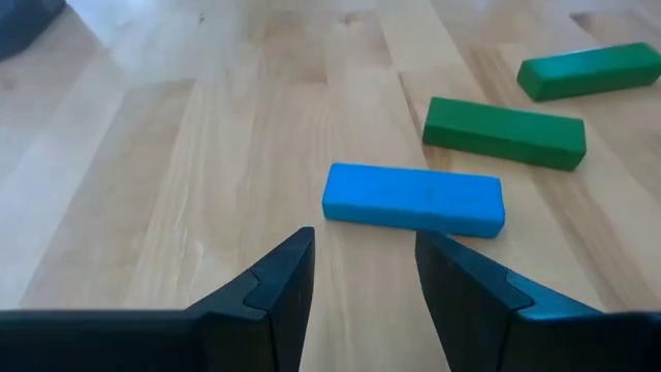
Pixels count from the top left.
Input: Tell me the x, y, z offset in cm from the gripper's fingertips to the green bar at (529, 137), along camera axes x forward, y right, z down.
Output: (5.1, 8.5, -4.4)
